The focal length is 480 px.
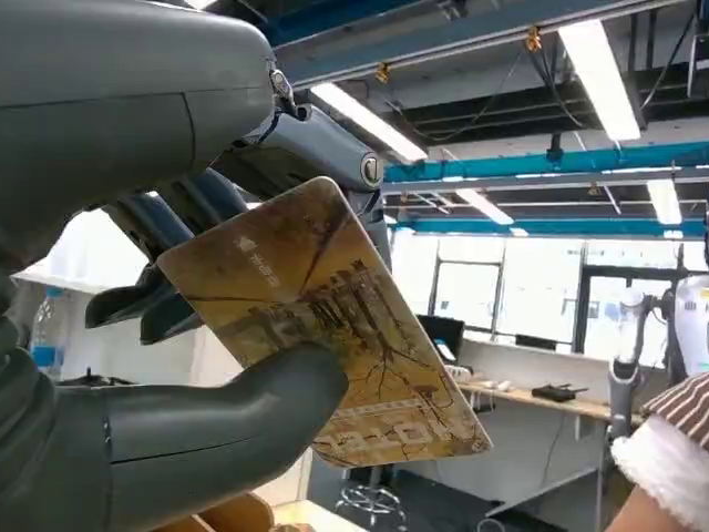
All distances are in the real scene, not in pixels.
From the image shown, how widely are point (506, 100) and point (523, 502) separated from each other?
2.955 m

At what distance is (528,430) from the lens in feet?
8.187

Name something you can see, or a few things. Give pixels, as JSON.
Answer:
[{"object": "brownish printed card", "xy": [312, 321]}]

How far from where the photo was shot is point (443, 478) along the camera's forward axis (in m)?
2.675

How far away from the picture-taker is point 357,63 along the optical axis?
3.201 meters

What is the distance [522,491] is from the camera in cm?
245.4

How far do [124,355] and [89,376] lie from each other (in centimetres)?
10.8

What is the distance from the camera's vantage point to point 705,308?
5.438ft

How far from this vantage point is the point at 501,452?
2546 millimetres

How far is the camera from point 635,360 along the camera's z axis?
179.3cm

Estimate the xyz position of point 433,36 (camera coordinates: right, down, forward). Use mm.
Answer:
(465, -1358, 2856)

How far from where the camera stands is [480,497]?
2554 millimetres

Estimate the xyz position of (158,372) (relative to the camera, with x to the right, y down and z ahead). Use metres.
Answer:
(-0.357, 0.196, 0.861)
